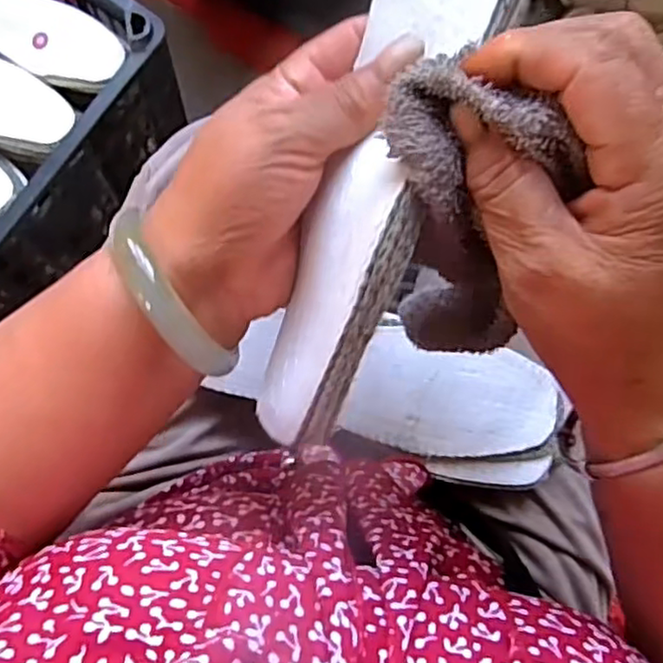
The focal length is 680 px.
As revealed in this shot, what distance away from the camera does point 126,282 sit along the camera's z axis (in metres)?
0.247

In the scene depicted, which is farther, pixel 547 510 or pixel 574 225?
pixel 547 510

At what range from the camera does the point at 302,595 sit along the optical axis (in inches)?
9.54

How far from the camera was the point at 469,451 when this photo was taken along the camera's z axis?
388mm

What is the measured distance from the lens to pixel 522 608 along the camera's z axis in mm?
265

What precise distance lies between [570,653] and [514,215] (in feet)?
0.523

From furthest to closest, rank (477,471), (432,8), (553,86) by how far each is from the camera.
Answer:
(477,471) → (432,8) → (553,86)

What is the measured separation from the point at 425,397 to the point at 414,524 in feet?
0.331

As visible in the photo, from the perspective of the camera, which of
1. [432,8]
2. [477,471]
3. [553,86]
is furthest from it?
[477,471]

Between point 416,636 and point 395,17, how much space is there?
0.723ft

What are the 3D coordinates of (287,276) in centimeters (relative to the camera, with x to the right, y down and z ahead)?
(-1.8, -2.2, 27.2)

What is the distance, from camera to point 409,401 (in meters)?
0.394

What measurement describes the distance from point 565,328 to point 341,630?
12.4 cm

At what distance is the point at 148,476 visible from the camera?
381 millimetres

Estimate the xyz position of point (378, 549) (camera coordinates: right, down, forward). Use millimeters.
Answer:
(19, 89, 276)

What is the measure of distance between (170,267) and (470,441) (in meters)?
0.217

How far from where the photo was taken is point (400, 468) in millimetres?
367

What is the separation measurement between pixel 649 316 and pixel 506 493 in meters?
0.231

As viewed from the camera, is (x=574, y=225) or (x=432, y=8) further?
(x=432, y=8)

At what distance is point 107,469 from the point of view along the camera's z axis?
0.936 ft

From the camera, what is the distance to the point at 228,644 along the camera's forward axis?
0.667 ft

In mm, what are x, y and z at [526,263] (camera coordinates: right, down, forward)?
(57, -20, 204)
